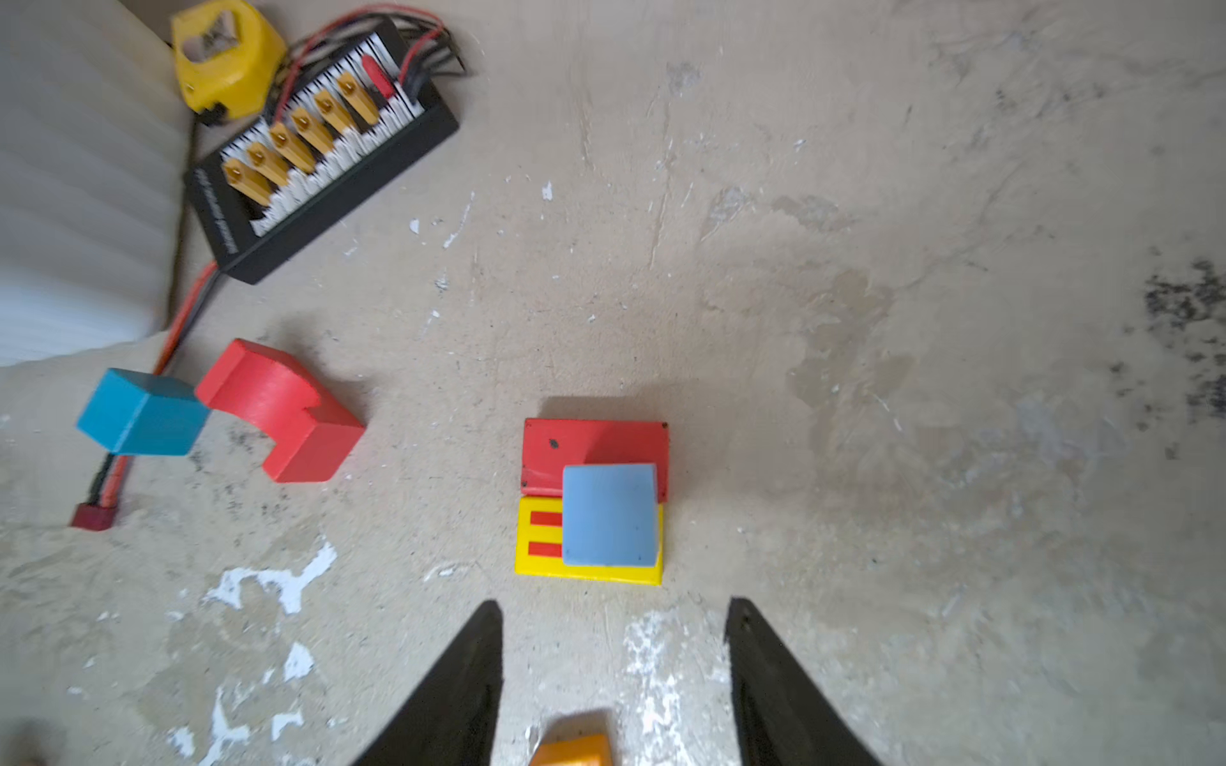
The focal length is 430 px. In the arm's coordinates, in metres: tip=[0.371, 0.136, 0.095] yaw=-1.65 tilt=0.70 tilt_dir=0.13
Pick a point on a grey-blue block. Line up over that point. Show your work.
Grey-blue block: at (610, 512)
Spot straight below the gripper: (639, 565)
Gap right in the picture: about -0.007 m
Gap up in the picture: about 0.020 m
Picture right, in the arm's axes = (cos(yaw), sin(yaw)) = (cos(-1.65), sin(-1.65)) = (-0.079, -0.997)
Picture up, in the arm's axes = (-sin(yaw), cos(yaw)) = (0.997, -0.079)
Move = gap right * picture right + gap up * picture up = -0.007 * (-0.079, -0.997) + 0.020 * (0.997, -0.079) = (0.020, 0.005) m
New position = tip + move = (0.371, 0.136) + (0.020, 0.005) = (0.391, 0.141) m
Length of the move = sqrt(0.020^2 + 0.005^2) = 0.021 m
Already lined up (within 0.02 m)? 0.021 >= 0.02, so no
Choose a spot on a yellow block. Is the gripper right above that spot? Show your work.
Yellow block: at (530, 565)
Spot straight below the gripper: (639, 565)
Gap right in the picture: about -0.044 m
Gap up in the picture: about -0.001 m
Picture right, in the arm's axes = (cos(yaw), sin(yaw)) = (cos(-1.65), sin(-1.65)) = (-0.079, -0.997)
Picture up, in the arm's axes = (-sin(yaw), cos(yaw)) = (0.997, -0.079)
Move = gap right * picture right + gap up * picture up = -0.044 * (-0.079, -0.997) + (-0.001) * (0.997, -0.079) = (0.002, 0.044) m
New position = tip + move = (0.371, 0.136) + (0.002, 0.044) = (0.373, 0.180) m
Length of the move = sqrt(0.002^2 + 0.044^2) = 0.044 m
Lined up (within 0.02 m)? 0.044 >= 0.02, so no
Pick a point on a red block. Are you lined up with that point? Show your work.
Red block: at (257, 384)
Spot straight below the gripper: (639, 565)
Gap right in the picture: about -0.176 m
Gap up in the picture: about 0.070 m
Picture right, in the arm's axes = (cos(yaw), sin(yaw)) = (cos(-1.65), sin(-1.65)) = (-0.079, -0.997)
Picture up, in the arm's axes = (-sin(yaw), cos(yaw)) = (0.997, -0.079)
Move = gap right * picture right + gap up * picture up = -0.176 * (-0.079, -0.997) + 0.070 * (0.997, -0.079) = (0.084, 0.170) m
New position = tip + move = (0.371, 0.136) + (0.084, 0.170) = (0.455, 0.306) m
Length of the move = sqrt(0.084^2 + 0.170^2) = 0.190 m
Lined up (within 0.02 m)? 0.190 >= 0.02, so no
